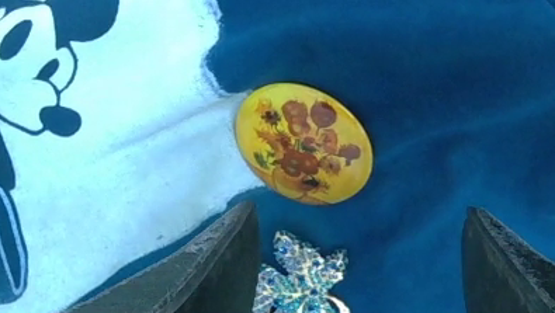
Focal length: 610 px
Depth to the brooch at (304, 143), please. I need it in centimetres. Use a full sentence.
Looking through the camera, the brooch at (304, 143) is about 18.6 centimeters away.

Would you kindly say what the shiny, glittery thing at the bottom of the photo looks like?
It looks like a sparkly silver ornament with pointed, petal-like or leaf-like parts.

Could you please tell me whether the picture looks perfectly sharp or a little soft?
A little soft.

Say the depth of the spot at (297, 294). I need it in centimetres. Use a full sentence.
The distance between the lens and the spot at (297, 294) is 19.8 centimeters.

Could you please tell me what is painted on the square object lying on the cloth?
It's oval, not square, and shows flowers.

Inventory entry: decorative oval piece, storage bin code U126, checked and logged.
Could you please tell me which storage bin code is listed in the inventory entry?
The storage bin code listed is U126.

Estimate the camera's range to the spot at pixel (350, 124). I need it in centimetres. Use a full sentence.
The spot at pixel (350, 124) lies at roughly 17.9 centimeters from the camera.

